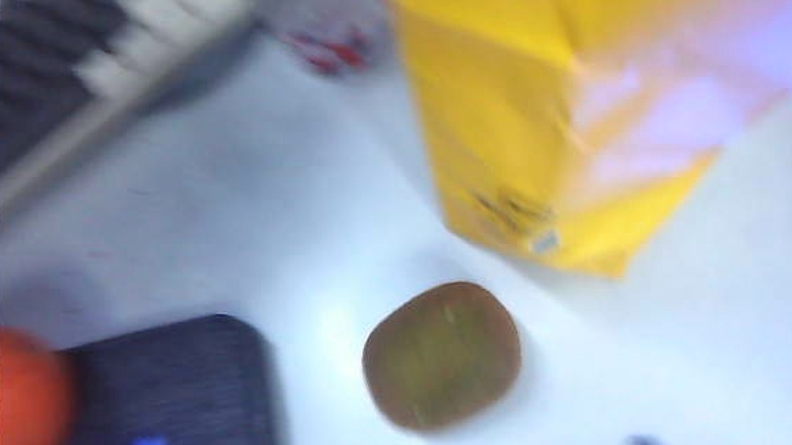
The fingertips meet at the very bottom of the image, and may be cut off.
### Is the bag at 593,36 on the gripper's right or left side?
right

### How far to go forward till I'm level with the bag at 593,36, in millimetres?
65 millimetres

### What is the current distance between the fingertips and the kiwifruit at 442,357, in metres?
0.18 metres

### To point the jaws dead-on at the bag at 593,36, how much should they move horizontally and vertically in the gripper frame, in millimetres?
right by 38 millimetres, up by 43 millimetres

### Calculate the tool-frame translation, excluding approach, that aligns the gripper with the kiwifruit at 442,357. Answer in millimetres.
right by 4 millimetres, down by 117 millimetres

